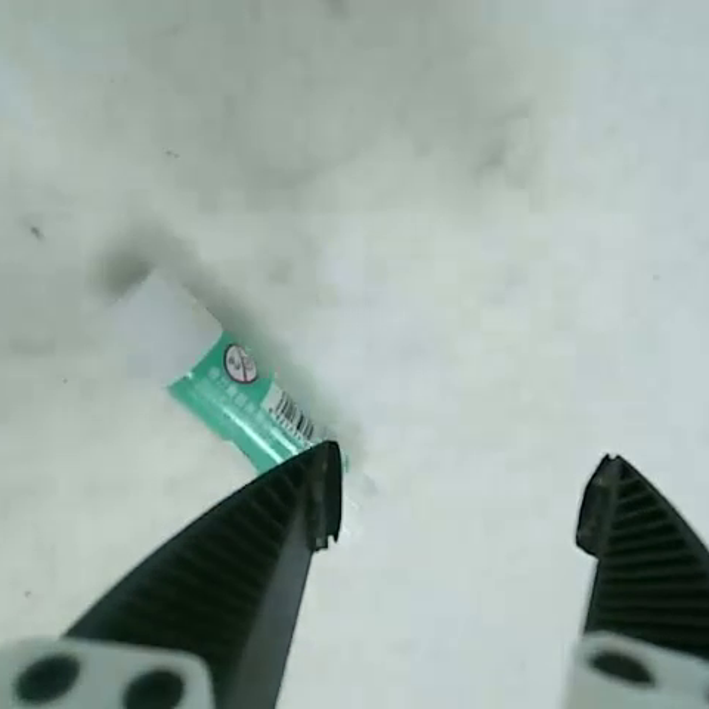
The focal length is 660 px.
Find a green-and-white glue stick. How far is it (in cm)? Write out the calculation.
Position in the image: (180, 343)
Edge pixels: (186, 405), (243, 345)
Size in the image = √((243 − 186)² + (405 − 345)²) = 83 px
Real size ≈ 2.0 cm
Depth = focal length × real size / size in the image = 660 × 2.0 / 83 = 15.9 cm
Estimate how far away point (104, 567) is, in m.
0.182
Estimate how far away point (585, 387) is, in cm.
20.1
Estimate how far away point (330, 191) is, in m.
0.164
